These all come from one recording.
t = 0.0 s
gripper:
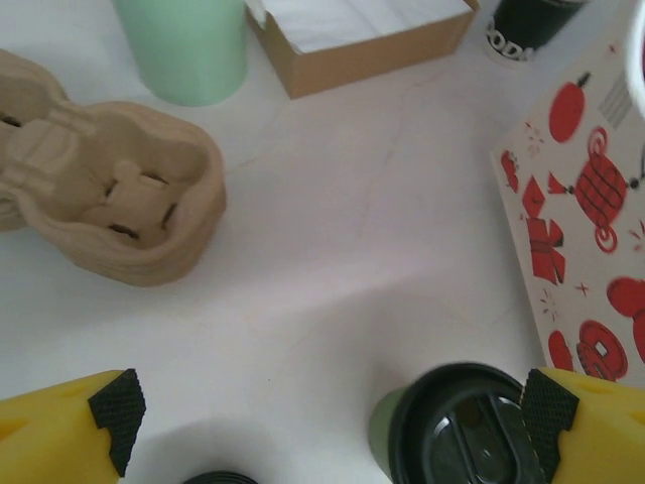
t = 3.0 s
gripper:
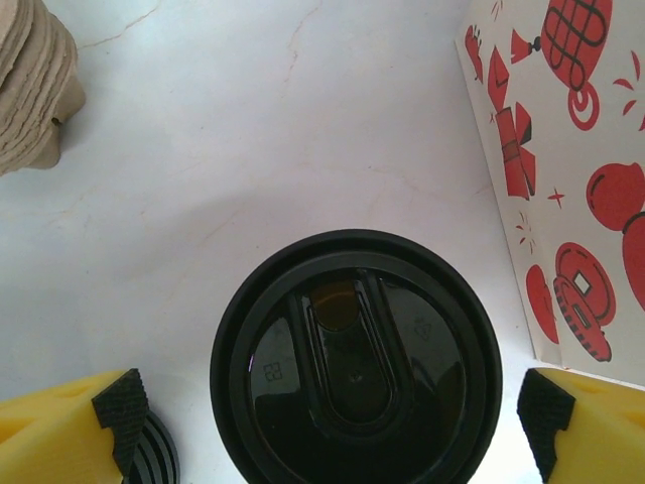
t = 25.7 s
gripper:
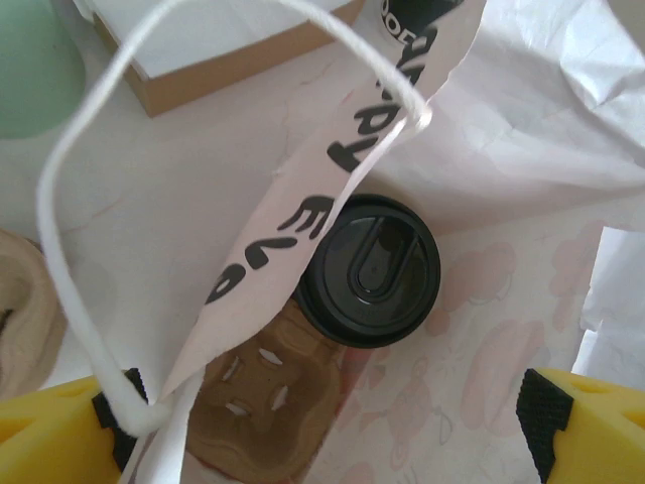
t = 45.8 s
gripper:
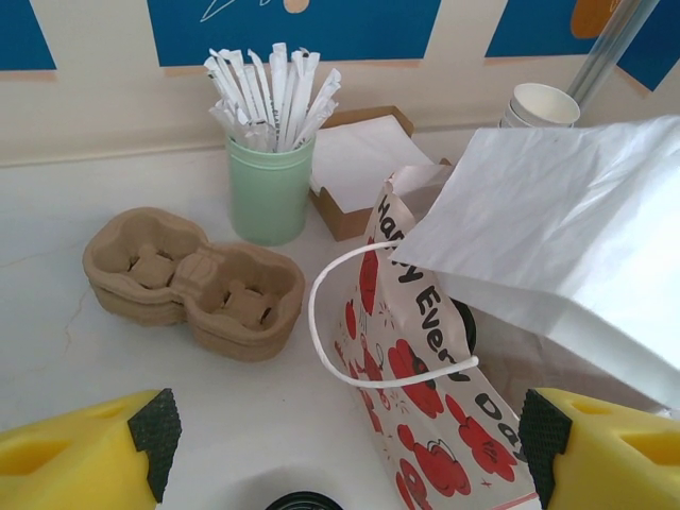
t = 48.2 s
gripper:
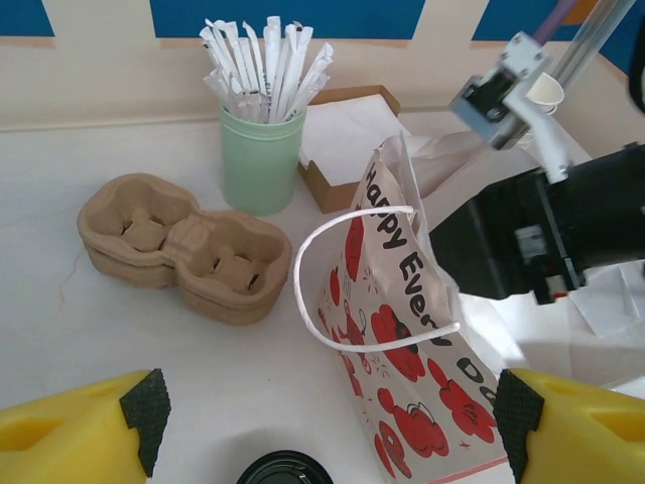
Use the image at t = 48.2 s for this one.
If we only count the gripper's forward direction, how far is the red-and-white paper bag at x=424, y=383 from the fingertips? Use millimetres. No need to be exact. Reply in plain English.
Approx. 127 mm.
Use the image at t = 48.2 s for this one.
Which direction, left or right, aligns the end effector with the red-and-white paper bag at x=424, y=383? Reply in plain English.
right
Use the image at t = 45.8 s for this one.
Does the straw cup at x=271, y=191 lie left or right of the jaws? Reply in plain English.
Hmm, left.
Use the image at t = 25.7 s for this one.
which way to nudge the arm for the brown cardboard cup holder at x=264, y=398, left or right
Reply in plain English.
Left, judging by the image.
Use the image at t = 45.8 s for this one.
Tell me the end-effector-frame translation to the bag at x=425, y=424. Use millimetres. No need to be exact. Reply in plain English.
Roughly 58 mm to the right, 166 mm down and 146 mm forward.
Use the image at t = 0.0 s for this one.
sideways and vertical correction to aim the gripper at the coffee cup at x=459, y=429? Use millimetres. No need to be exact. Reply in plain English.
The move is 64 mm to the right and 93 mm down.
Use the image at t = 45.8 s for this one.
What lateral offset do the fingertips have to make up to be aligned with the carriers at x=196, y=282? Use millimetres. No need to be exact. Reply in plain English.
143 mm to the left or so.
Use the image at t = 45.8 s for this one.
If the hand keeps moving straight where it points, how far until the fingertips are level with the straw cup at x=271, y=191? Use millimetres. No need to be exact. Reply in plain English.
It's 404 mm.
